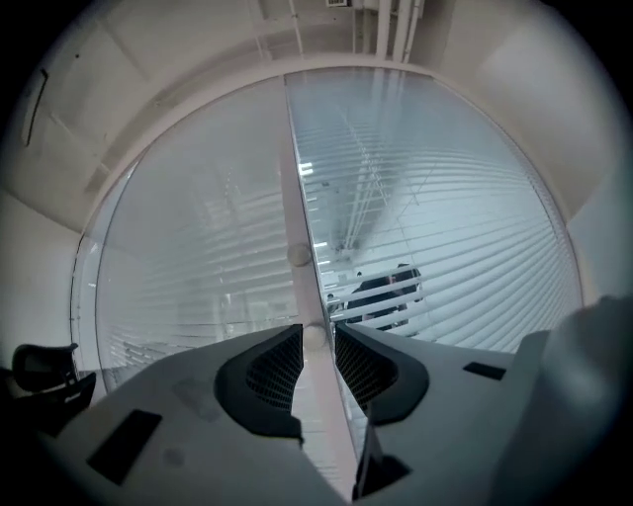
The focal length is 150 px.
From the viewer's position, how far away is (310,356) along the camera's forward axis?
174 mm

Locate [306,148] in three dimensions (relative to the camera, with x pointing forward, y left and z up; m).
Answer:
(0.305, 0.029, 0.241)

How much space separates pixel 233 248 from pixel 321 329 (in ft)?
0.631

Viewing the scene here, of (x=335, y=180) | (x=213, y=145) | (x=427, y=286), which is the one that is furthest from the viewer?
(x=213, y=145)

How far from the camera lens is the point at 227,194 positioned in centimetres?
28.0

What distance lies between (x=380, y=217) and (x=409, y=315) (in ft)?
0.538

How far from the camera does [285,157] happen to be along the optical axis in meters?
0.281

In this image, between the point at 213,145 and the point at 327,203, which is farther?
the point at 213,145

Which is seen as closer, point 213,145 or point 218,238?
point 218,238

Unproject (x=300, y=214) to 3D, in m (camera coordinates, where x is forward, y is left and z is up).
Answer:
(0.230, 0.029, 0.059)

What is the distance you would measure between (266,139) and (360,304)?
1.459 ft

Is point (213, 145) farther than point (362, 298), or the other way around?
point (213, 145)

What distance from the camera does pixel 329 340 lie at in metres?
0.180

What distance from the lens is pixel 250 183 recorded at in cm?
28.1

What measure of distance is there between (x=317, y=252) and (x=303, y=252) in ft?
0.106

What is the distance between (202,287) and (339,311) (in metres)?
0.238

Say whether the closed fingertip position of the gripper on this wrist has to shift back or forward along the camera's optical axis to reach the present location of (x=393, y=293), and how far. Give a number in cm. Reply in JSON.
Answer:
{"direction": "forward", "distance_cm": 9.2}

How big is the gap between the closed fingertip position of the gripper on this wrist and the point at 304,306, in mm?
87

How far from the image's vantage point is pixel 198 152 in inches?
14.67

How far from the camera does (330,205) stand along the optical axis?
0.254m

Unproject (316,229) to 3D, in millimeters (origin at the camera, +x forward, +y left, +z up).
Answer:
(240, 3, 37)

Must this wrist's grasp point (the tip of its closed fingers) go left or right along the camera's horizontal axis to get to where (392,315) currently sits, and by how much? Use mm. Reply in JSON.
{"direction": "right", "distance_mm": 96}

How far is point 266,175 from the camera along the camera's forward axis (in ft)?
0.928

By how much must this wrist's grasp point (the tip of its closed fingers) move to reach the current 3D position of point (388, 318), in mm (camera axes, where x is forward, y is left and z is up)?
(80, -90, -41)

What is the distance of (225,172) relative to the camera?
30.8 centimetres

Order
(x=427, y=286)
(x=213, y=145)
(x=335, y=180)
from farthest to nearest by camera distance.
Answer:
(x=213, y=145), (x=335, y=180), (x=427, y=286)

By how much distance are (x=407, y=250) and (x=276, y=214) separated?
0.225 m
